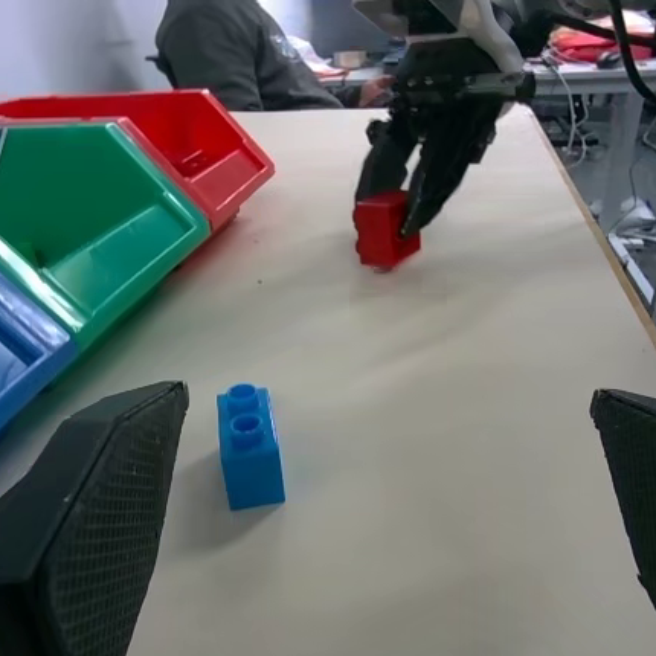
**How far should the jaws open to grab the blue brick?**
0.6 in

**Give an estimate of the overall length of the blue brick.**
1.5 in

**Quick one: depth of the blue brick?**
6.9 in

